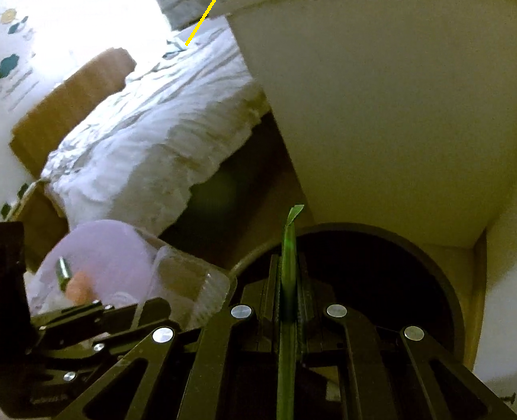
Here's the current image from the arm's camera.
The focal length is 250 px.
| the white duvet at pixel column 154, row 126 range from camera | 74.2 cm |
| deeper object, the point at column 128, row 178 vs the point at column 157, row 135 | The point at column 157, row 135 |
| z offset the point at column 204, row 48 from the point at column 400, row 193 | 93.6 cm |
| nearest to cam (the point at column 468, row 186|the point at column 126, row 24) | The point at column 468, row 186 |
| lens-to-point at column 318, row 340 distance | 7.7 cm |
